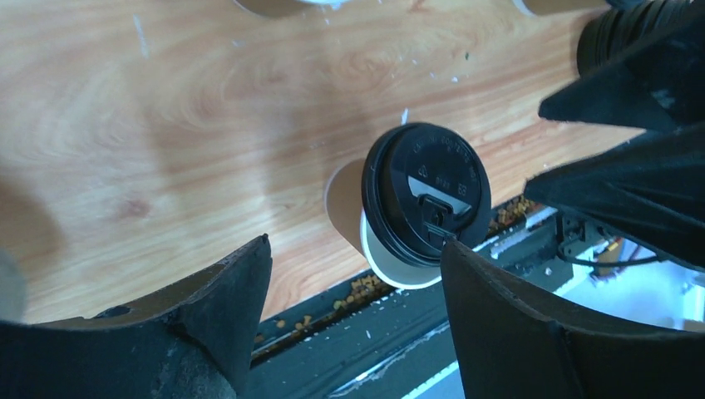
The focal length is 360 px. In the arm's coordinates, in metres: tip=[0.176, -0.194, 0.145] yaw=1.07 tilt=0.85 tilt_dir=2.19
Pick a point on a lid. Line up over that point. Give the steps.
Lid: at (424, 176)
Spot straight below the gripper: (272, 200)
Offset right in the image: about 0.063 m
Offset up in the image: about 0.025 m
Image right, in the arm's axes = (cos(yaw), sin(yaw)) = (cos(1.07), sin(1.07)) = (0.480, 0.877)
Image up, in the arm's axes = (-sin(yaw), cos(yaw)) = (-0.877, 0.480)
Move = offset right * image right + offset up * image up = 0.063 * (0.480, 0.877) + 0.025 * (-0.877, 0.480) = (0.008, 0.067) m
Goal = tip + move = (0.176, -0.194) + (0.008, 0.067) = (0.184, -0.127) m
Length of the move = sqrt(0.008^2 + 0.067^2) = 0.067 m
Lined up already (within 0.02 m)? 0.067 >= 0.02, so no
